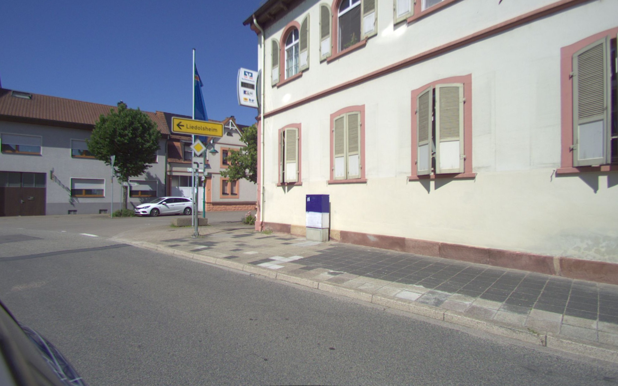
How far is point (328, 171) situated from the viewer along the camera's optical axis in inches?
387

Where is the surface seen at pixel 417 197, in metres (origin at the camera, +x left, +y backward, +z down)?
(-2.63, -7.47, 0.13)

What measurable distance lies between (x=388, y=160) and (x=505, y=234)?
10.2 feet

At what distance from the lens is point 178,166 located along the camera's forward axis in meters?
30.2

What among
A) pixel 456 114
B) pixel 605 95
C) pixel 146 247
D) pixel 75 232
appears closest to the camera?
pixel 605 95

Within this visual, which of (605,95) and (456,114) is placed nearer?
(605,95)

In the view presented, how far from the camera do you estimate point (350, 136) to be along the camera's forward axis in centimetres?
915

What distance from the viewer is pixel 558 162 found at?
213 inches

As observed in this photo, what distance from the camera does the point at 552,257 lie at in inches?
215

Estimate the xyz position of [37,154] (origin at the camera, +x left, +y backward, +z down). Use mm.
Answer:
(19922, -24019, -2753)

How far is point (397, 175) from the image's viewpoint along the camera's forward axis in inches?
311

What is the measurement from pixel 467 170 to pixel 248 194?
29595 millimetres

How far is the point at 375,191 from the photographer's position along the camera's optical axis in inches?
334

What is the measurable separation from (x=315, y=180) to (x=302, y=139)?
1.56 meters

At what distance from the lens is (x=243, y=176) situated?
17543 millimetres

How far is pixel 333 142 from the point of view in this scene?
9.70m

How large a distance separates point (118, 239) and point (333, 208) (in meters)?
7.92

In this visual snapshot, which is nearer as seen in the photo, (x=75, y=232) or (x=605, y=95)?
(x=605, y=95)

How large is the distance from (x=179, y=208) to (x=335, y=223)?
62.4 ft

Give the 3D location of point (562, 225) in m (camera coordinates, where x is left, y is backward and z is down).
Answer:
(-4.33, -5.39, 0.54)

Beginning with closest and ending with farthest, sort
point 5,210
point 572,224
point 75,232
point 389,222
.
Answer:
1. point 572,224
2. point 389,222
3. point 75,232
4. point 5,210

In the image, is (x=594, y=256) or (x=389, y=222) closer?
(x=594, y=256)

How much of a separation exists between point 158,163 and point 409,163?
2670 cm
